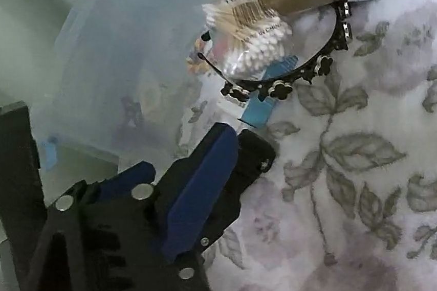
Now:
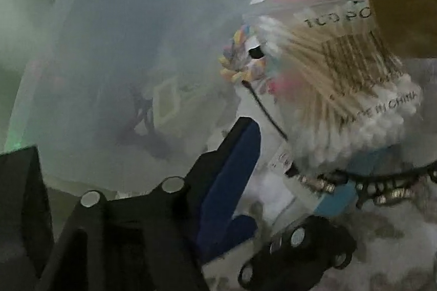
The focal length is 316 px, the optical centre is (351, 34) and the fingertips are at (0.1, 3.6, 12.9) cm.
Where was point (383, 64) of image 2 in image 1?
[263, 13]
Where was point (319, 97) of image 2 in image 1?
[232, 36]
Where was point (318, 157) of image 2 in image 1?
[233, 66]
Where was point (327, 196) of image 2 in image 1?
[248, 104]
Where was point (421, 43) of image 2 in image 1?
out of view
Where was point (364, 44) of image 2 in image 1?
[254, 6]
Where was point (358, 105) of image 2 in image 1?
[248, 34]
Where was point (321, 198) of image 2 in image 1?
[244, 106]
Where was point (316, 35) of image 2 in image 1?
[230, 6]
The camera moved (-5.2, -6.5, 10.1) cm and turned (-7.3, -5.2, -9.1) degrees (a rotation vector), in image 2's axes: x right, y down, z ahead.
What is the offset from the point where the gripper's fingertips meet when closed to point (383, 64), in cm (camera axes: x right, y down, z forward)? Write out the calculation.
In image 1: (263, 13)
Lens distortion: small
With the camera's turn undone = (263, 13) rotated by (7.3, 5.2, 9.1) degrees = (299, -39)
Disparity in y = -39 − 64 = -103 px
Pixels from centre = -39 − 34 = -73 px
Depth = (focal length × move down − pixels from centre × move ahead) ÷ disparity = (316 × (-6.5) − (-73) × 10.1) ÷ (-103) = (-2054 − (-737.3)) ÷ (-103) = -1316.7 ÷ (-103) = 12.8 cm
Right of the camera = (x − centre x) × depth ÷ focal length = (383 − 351) × 12.8 ÷ 316 = 1.3 cm
Down from the camera = (y − centre y) × depth ÷ focal length = (64 − 34) × 12.8 ÷ 316 = 1.2 cm
From the fingertips = (right, down, depth) − fingertips = (1.3, 1.2, 12.8) − (0.1, 3.6, 12.9) = (1.2, -2.4, -0.1) cm
Is that point where the fingertips would close? no
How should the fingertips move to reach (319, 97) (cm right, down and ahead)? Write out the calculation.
In image 1: (232, 36)
Lens distortion: small
With the camera's turn undone = (232, 36) rotated by (7.3, 5.2, 9.1) degrees = (267, -20)
Disparity in y = -20 − 97 = -117 px
Pixels from centre = -20 − 34 = -54 px
Depth = (focal length × move down − pixels from centre × move ahead) ÷ disparity = (316 × (-6.5) − (-54) × 10.1) ÷ (-117) = (-2054 − (-545.4)) ÷ (-117) = -1508.6 ÷ (-117) = 12.9 cm
Right of the camera = (x − centre x) × depth ÷ focal length = (319 − 351) × 12.9 ÷ 316 = -1.3 cm
Down from the camera = (y − centre y) × depth ÷ focal length = (97 − 34) × 12.9 ÷ 316 = 2.6 cm
From the fingertips = (right, down, depth) − fingertips = (-1.3, 2.6, 12.9) − (0.1, 3.6, 12.9) = (-1.4, -1.0, 0.0) cm
Is that point where the fingertips would close? maybe
